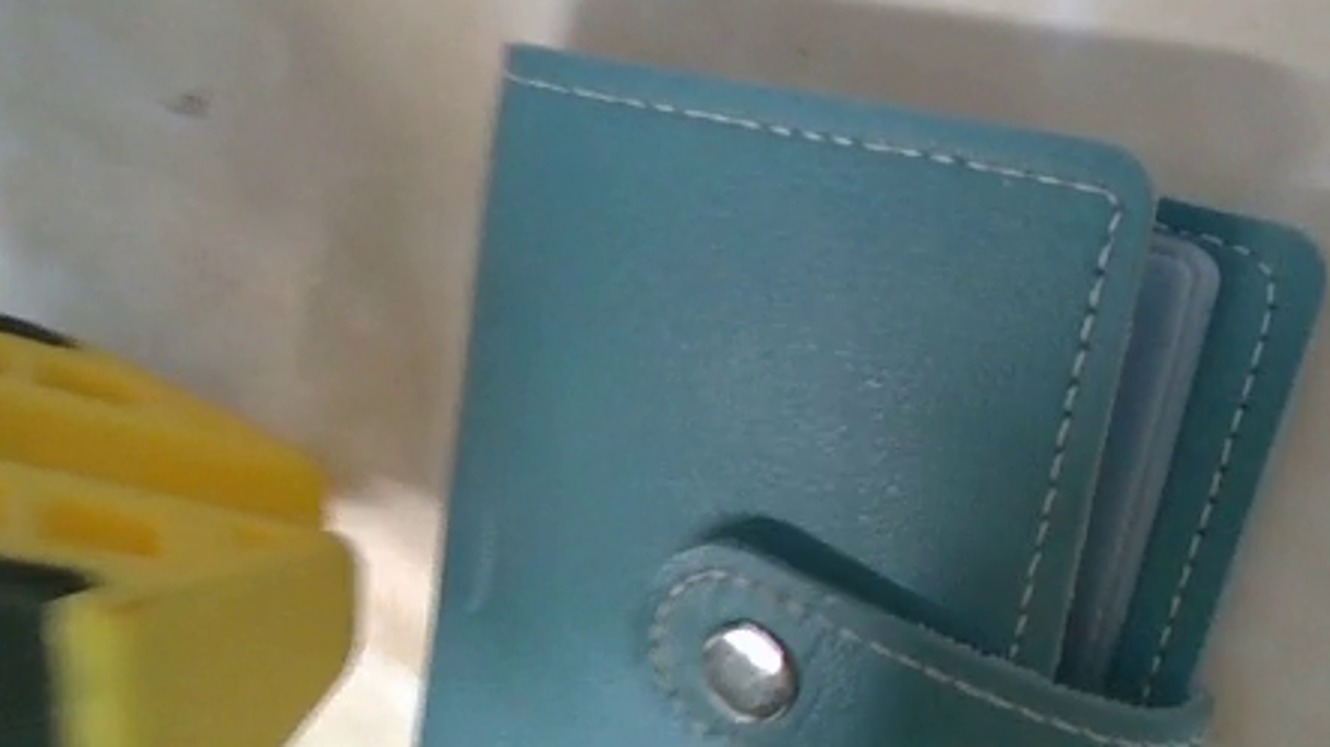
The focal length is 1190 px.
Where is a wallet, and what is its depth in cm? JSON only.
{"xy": [872, 412], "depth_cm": 10.3}
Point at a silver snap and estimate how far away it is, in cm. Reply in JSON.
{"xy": [746, 664], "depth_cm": 10.8}
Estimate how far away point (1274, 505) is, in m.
0.108
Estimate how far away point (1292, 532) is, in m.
0.108
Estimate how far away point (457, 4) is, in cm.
13.8
